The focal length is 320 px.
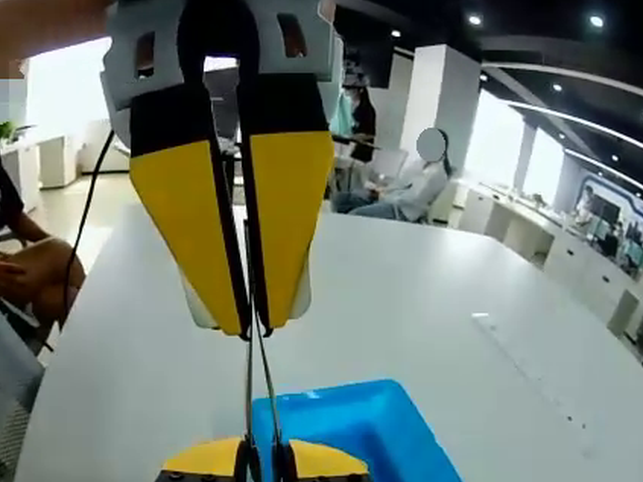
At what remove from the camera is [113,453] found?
15.6cm

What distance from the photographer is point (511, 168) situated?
4.57 meters

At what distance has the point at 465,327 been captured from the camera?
44.4cm

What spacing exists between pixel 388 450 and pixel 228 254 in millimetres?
230

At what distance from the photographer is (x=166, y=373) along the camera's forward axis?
0.807ft

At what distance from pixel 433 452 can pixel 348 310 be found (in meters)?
0.25

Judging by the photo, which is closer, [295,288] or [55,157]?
[295,288]

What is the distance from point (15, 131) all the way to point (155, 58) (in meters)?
4.02

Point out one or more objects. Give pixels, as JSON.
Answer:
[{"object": "tweezers", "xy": [251, 380]}]

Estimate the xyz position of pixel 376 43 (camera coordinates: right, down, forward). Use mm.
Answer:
(360, -1160, 1608)

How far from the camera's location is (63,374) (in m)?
0.20

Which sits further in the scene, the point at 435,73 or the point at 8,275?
the point at 435,73

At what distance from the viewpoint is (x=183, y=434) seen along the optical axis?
0.635 ft

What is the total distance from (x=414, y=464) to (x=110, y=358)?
0.929 feet

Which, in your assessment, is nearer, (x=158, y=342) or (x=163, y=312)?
(x=158, y=342)

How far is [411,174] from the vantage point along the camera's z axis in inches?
91.80

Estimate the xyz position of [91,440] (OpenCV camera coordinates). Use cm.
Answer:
(-16.7, 14.3, 15.8)

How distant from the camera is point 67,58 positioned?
261.6cm
